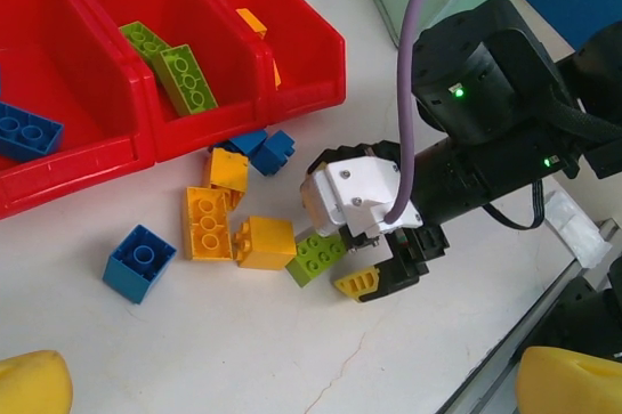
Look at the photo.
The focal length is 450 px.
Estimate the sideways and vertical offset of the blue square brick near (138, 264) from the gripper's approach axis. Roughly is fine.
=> 10 cm left, then 9 cm down
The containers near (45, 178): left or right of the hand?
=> Left
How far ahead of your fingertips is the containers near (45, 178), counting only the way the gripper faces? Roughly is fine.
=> 19 cm
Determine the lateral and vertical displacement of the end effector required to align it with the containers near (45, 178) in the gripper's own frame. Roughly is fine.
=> 16 cm left, then 4 cm down
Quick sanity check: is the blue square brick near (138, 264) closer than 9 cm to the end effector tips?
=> No
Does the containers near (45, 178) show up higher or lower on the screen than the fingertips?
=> Higher
